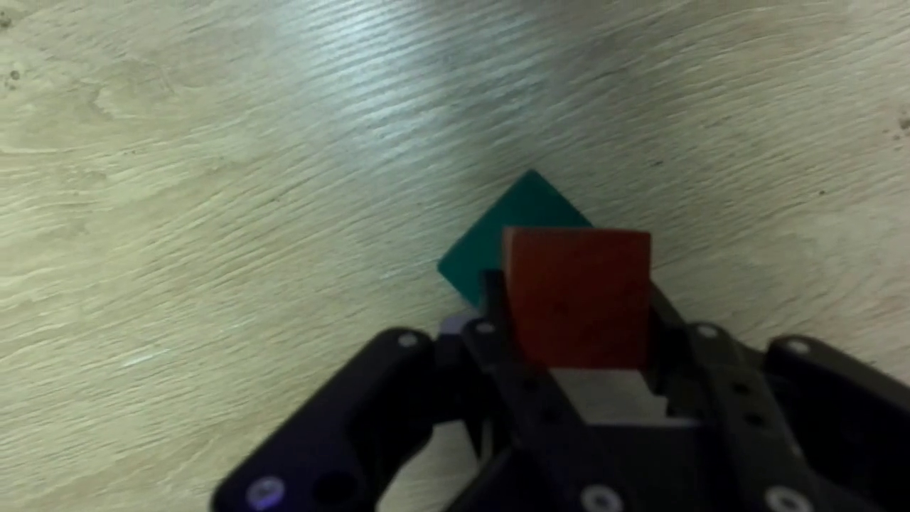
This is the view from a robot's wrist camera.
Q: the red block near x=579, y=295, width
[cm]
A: around 4 centimetres
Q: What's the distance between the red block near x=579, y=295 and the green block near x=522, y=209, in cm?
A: around 5 centimetres
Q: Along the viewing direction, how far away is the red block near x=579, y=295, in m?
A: around 0.15 metres
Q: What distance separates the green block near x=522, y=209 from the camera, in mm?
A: around 187 millimetres
